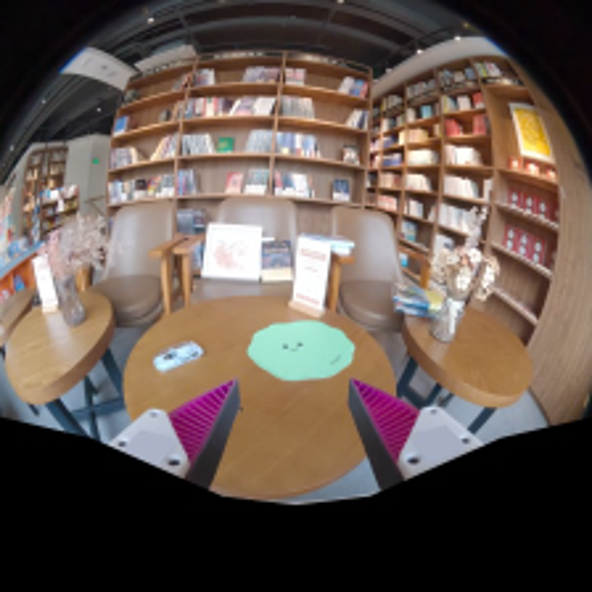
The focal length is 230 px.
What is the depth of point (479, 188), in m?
1.630
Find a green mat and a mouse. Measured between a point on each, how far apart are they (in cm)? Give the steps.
Green mat: pixel (299, 350), depth ≈ 52.6 cm
Mouse: pixel (178, 355), depth ≈ 43.0 cm
Difference across the image ≈ 25.6 cm
Depth difference = 52.6 − 43.0 = 9.6 cm
Total distance = √(difference across the image² + depth difference²) = √(25.6² + 9.6²) = 27.3 cm
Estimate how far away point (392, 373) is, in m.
0.472
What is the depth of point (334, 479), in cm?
25.2
